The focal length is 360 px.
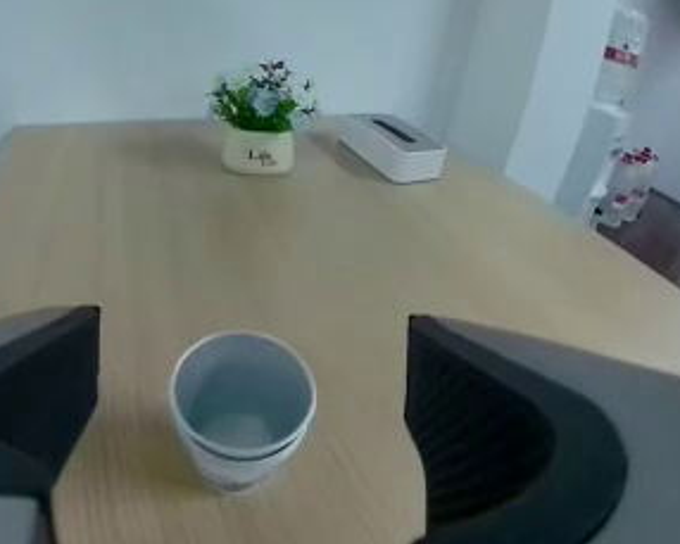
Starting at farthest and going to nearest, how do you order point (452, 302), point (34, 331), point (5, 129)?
point (5, 129)
point (452, 302)
point (34, 331)

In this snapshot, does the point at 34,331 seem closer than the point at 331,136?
Yes

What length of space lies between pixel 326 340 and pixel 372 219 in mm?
237

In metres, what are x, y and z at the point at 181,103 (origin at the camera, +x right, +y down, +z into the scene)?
(-0.354, -0.372, 0.696)

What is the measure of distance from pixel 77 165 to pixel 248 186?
30.0 centimetres

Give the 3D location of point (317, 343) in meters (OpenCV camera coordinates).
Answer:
(-0.020, 0.067, 0.357)

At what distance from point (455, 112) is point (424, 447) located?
1.270m

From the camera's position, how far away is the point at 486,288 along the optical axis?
0.474m

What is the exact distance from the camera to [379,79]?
929 mm

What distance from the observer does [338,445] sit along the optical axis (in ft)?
0.950

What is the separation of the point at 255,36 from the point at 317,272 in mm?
598

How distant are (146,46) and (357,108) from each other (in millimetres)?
603

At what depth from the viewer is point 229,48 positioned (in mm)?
665

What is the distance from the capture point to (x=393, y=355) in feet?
1.205

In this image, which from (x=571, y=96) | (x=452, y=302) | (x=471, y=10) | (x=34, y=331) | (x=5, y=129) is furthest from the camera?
(x=571, y=96)

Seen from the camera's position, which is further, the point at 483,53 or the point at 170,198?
the point at 483,53

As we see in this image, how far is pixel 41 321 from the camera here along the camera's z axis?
65mm

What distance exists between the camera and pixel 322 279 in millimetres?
425

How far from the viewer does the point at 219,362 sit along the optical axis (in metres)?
0.226

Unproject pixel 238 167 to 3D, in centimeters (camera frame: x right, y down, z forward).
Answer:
(-16.4, -16.8, 55.9)

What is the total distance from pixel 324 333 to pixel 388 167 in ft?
1.275

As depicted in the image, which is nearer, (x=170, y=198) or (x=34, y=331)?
(x=34, y=331)

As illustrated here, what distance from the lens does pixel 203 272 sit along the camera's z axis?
15.15 inches
